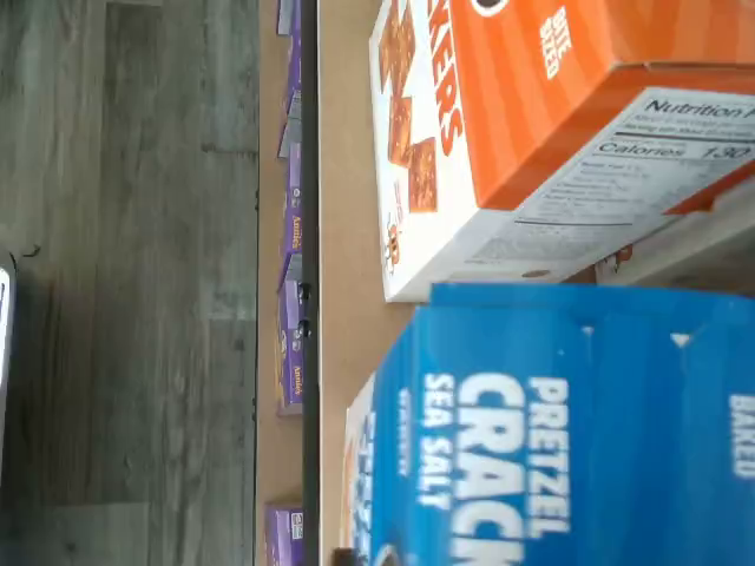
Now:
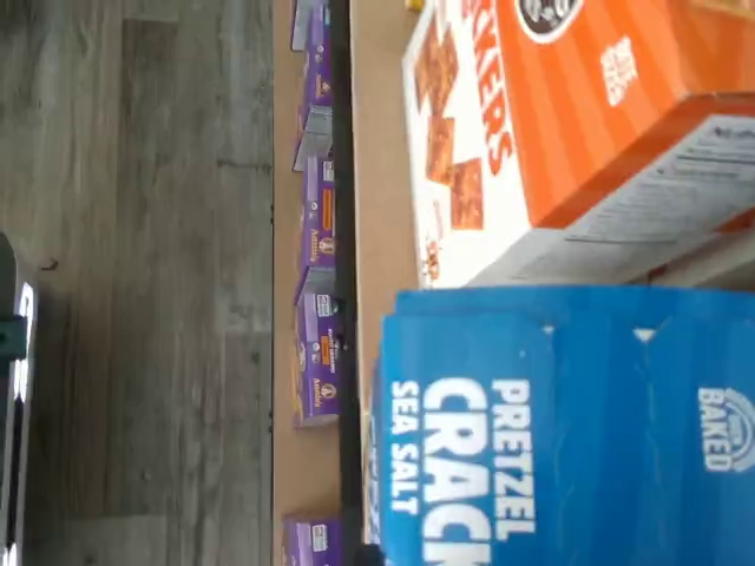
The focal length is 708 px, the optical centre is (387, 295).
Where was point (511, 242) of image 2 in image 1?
[462, 223]
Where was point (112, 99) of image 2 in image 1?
[96, 83]
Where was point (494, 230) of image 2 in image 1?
[446, 211]
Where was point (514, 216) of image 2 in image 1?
[464, 196]
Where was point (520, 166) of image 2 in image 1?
[469, 144]
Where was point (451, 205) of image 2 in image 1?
[409, 187]
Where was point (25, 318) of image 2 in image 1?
[2, 305]
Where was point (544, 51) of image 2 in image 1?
[489, 24]
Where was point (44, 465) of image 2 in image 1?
[25, 452]
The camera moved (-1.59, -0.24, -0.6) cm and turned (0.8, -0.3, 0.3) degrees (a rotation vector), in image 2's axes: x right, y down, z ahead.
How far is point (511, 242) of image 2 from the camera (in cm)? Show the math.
In image 1: (462, 223)
Lens distortion: small
With the camera's turn undone = (462, 223) rotated by (-0.8, 0.3, -0.3) degrees = (465, 233)
Parallax in x = 465 − 511 = -46 px
Pixels from centre = 465 − 387 = 78 px
Depth = (focal length × move right − pixels from centre × move ahead) / parallax = (708 × (-1.59) − 78 × (-0.6)) / (-46) = (-1125.72 − (-46.8)) / (-46) = -1078.92 / (-46) = 23.5 cm
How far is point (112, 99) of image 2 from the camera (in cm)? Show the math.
In image 1: (96, 83)
Lens distortion: small
With the camera's turn undone = (96, 83) rotated by (-0.8, 0.3, -0.3) degrees = (100, 96)
Parallax in x = 100 − 112 = -12 px
Pixels from centre = 100 − 387 = -287 px
Depth = (focal length × move right − pixels from centre × move ahead) / parallax = (708 × (-1.59) − (-287) × (-0.6)) / (-12) = (-1125.72 − 172.2) / (-12) = -1297.92 / (-12) = 108.2 cm
